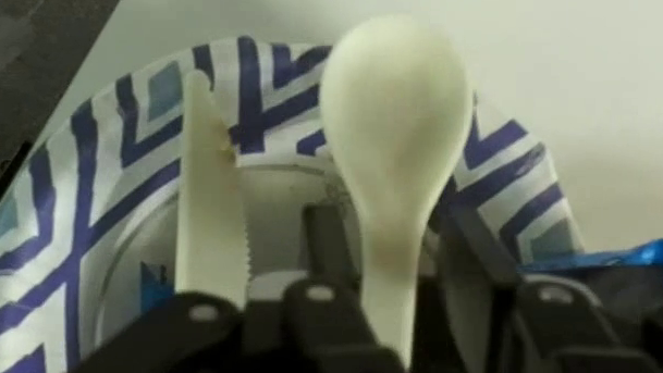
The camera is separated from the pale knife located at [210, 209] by 18.3 centimetres.
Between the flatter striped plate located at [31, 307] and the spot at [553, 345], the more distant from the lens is the flatter striped plate located at [31, 307].
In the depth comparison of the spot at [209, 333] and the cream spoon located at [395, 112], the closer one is the spot at [209, 333].
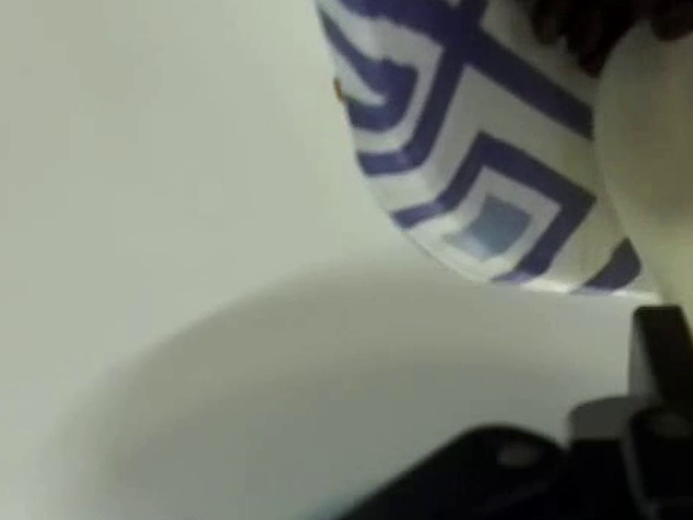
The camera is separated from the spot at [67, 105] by 19.2 centimetres.
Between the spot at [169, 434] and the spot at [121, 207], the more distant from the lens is the spot at [169, 434].
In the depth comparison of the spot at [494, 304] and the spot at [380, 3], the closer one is the spot at [380, 3].
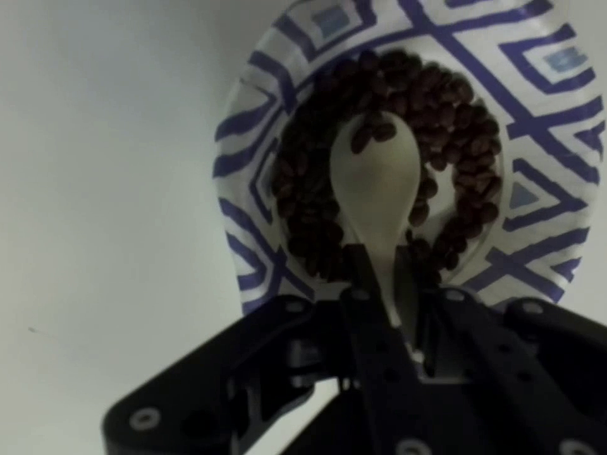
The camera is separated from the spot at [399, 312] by 15.8 centimetres.
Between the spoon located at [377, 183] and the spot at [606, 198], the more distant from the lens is the spot at [606, 198].
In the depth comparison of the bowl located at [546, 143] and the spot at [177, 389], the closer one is the spot at [177, 389].
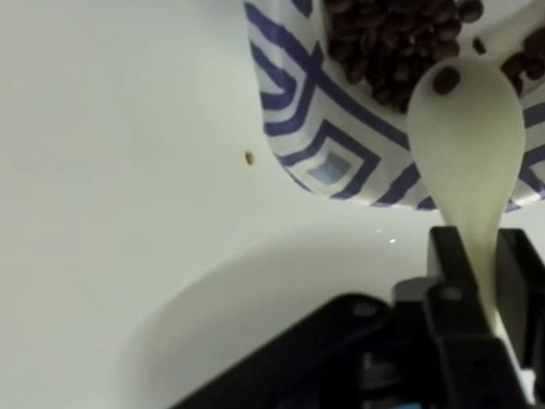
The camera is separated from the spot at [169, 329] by 28.4 centimetres.
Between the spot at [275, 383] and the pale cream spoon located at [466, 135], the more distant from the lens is the pale cream spoon located at [466, 135].
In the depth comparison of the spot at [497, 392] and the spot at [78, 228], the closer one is the spot at [497, 392].
